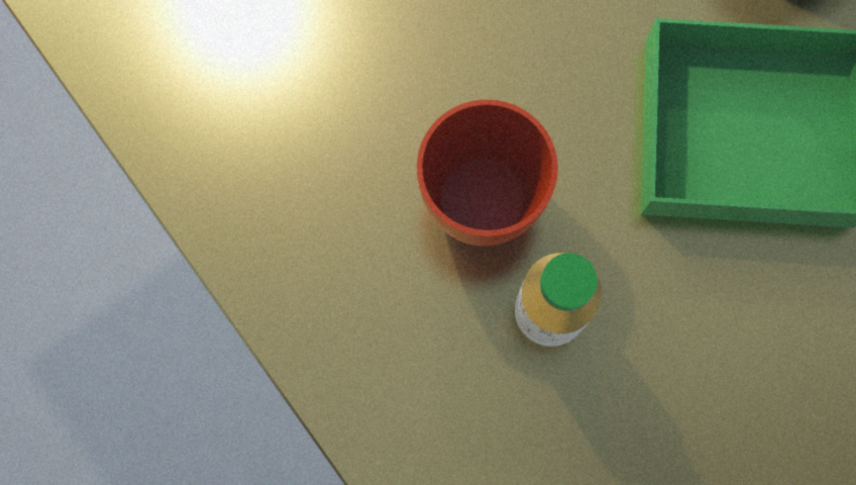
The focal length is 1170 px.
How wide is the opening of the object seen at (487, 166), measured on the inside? 8 cm
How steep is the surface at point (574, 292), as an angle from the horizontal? 0°
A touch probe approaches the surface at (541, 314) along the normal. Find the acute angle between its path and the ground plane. 22°
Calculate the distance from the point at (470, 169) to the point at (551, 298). 16 cm
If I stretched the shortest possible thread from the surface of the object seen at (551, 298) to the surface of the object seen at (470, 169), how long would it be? 2 cm
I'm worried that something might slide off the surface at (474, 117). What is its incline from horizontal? 86°
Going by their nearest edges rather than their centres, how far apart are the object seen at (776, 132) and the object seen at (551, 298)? 7 cm
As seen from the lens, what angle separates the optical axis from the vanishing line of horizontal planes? 78°
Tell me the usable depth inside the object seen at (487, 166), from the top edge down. 8 cm
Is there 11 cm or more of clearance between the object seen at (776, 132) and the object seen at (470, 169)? nope
